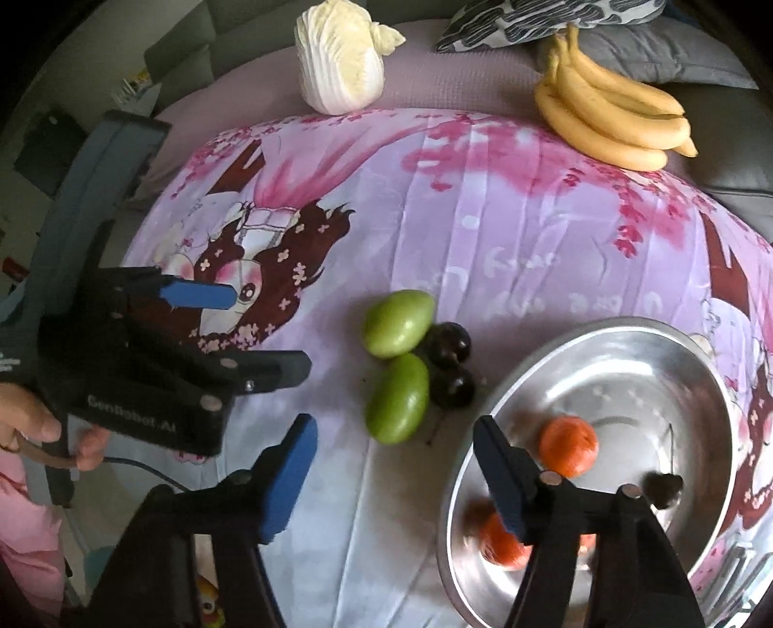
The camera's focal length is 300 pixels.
Prompt: To make space for a caption beside the dark cherry near (447, 343), away from the orange fruit near (567, 439), should the image be padded on the left or right edge?
Response: left

Prompt: Viewing this photo on a small screen that starts at the top and scrolls down, which of the dark cherry near (447, 343) or the orange fruit near (567, 439) comes into view last?
Response: the orange fruit

Prompt: If the photo is revealed on screen with a downward wipe, which of the dark cherry near (447, 343) or the orange fruit near (567, 439) shows up first?
Response: the dark cherry

Prompt: With pixel x increasing to the right, is the image centre's x minus the orange fruit near (567, 439)'s x-coordinate positive or negative?
Response: negative

